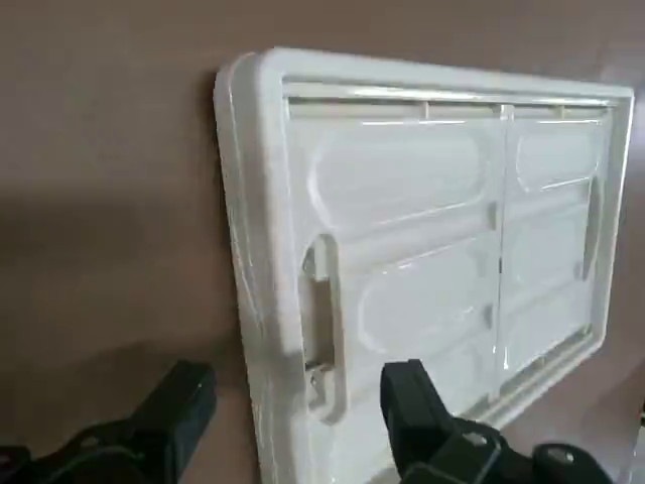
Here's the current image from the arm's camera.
Would you say the point at (602, 129) or the point at (140, 259) is farther from the camera? the point at (602, 129)
What's the depth to the point at (170, 305)? about 193 mm
How far away does the point at (381, 233) sit from the point where this was shot? about 228 mm
the point at (253, 257) further than 300 mm from cam
True or false? false
What's the distance to the point at (42, 222) from the camera position? about 157 mm
How far do you reckon the point at (140, 259) is from the point at (602, 129)? about 436 mm
Depth to the point at (82, 47), please. about 156 mm
If I drew a straight line from the point at (253, 257) to the point at (170, 305), how long would it be? about 50 mm
